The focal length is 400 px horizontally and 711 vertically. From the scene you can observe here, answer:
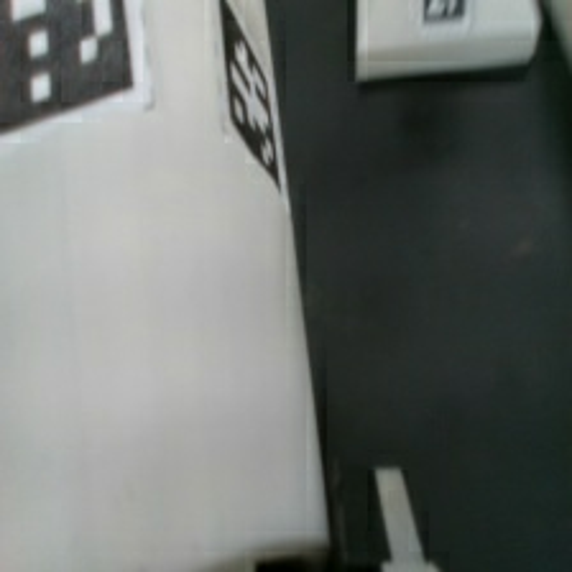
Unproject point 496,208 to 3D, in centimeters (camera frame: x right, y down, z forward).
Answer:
(8.9, -1.8, 17.5)

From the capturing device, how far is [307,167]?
0.657 feet

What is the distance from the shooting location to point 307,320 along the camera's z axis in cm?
17.3

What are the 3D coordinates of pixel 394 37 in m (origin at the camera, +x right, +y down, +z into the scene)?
(0.054, -0.071, 0.208)

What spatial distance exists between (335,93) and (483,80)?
0.238ft

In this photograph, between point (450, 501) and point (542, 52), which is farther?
point (542, 52)

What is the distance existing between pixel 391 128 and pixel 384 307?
58 mm

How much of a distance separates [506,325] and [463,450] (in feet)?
0.115

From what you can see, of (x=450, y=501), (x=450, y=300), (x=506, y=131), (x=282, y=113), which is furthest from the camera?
(x=282, y=113)

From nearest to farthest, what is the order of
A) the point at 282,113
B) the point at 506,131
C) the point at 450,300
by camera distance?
the point at 450,300 < the point at 506,131 < the point at 282,113

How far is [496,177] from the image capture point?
18.0 centimetres

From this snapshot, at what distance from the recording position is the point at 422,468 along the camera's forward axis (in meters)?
0.147

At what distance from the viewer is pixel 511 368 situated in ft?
0.501

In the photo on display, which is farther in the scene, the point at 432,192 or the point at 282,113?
the point at 282,113

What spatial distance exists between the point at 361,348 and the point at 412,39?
0.330ft

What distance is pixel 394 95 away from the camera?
0.675 ft

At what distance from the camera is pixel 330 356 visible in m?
0.166

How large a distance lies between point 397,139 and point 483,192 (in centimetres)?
4.1

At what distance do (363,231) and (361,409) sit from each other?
49 millimetres

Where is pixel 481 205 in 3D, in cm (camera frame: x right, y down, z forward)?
(8.4, -1.9, 17.7)

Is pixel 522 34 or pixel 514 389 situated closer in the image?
pixel 514 389

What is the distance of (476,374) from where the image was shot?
0.506ft

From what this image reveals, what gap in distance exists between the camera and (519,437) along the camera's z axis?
5.69 inches
